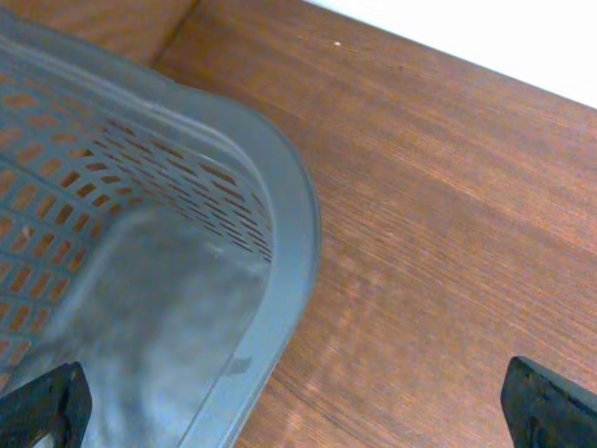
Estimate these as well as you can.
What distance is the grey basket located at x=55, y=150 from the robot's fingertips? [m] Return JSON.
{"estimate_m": 0.34}
